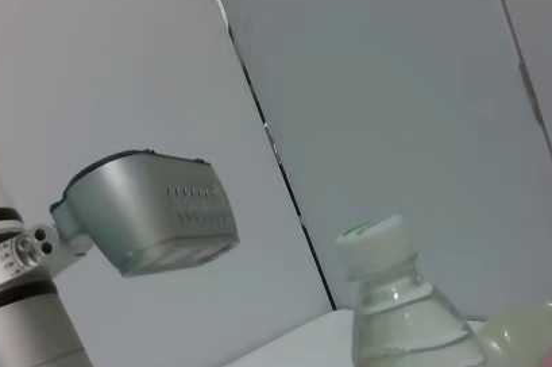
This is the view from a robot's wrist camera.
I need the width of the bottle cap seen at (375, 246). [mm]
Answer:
A grasp on the bottle cap seen at (375, 246) requires a jaw opening of about 29 mm.
